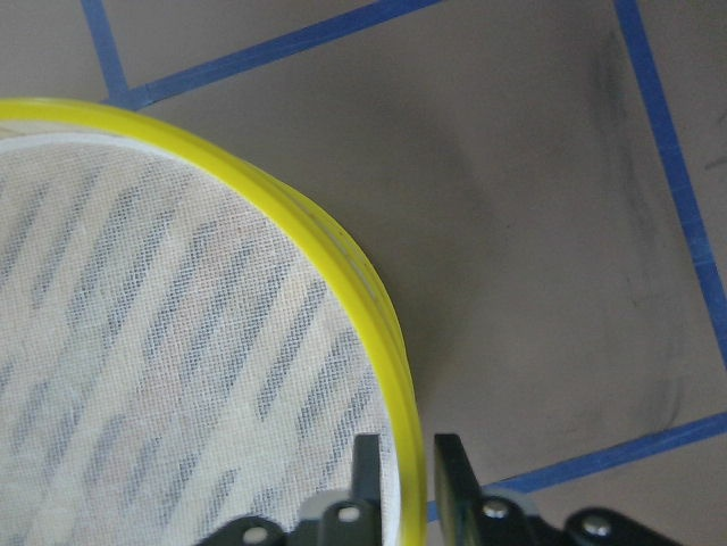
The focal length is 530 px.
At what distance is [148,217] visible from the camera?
16.3 cm

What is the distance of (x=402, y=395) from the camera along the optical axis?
5.07 inches

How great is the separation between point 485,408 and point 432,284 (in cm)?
6.5

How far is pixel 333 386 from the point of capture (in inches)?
6.34

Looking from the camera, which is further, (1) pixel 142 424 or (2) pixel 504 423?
(2) pixel 504 423

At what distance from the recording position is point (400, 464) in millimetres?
129

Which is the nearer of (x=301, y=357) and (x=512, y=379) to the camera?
(x=301, y=357)

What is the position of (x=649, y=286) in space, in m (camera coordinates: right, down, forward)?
(0.132, 0.008, 0.248)

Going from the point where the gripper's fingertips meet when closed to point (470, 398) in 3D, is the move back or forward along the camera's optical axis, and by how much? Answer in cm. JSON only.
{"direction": "forward", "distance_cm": 9.4}

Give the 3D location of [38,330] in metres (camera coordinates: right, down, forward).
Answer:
(-0.106, 0.019, 0.166)

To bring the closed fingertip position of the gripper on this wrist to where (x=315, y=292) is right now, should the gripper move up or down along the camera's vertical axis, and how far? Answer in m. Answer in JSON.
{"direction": "up", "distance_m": 0.053}

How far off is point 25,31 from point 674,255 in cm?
33.0

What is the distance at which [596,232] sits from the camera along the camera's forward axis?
0.812ft

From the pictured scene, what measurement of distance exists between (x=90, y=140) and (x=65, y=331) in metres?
0.061

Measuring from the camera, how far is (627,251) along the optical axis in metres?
0.247

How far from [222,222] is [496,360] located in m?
0.152

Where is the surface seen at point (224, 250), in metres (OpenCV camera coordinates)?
(-0.045, -0.006, 0.163)

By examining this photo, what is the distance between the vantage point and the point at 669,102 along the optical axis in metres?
0.243

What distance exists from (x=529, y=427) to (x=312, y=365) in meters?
0.139

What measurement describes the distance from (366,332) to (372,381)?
34 millimetres

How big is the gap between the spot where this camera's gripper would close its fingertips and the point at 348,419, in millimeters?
23

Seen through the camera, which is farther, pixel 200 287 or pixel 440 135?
pixel 440 135

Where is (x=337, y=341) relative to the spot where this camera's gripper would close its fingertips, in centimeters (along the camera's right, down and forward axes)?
(-2.1, -3.8, 0.0)

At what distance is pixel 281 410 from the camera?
0.165 metres

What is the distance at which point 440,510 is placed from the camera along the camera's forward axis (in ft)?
0.489
